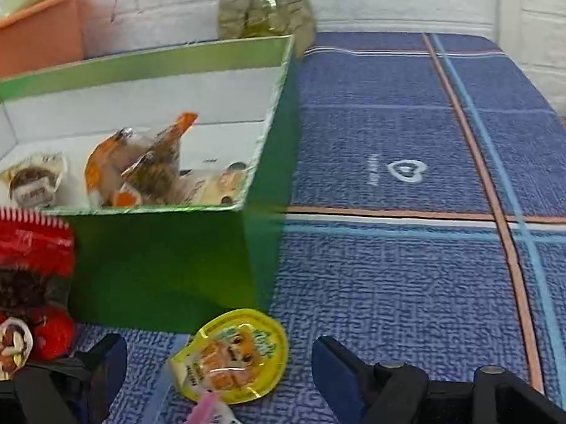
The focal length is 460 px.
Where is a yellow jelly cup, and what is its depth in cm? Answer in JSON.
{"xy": [232, 356], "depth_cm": 16.6}
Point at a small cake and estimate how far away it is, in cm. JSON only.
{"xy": [32, 180], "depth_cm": 29.3}
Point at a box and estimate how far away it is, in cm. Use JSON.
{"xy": [158, 260], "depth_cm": 17.3}
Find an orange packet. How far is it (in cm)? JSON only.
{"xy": [140, 165], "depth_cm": 22.2}
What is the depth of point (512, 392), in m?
0.074
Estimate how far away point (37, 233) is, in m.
0.173
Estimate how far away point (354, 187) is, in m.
0.267
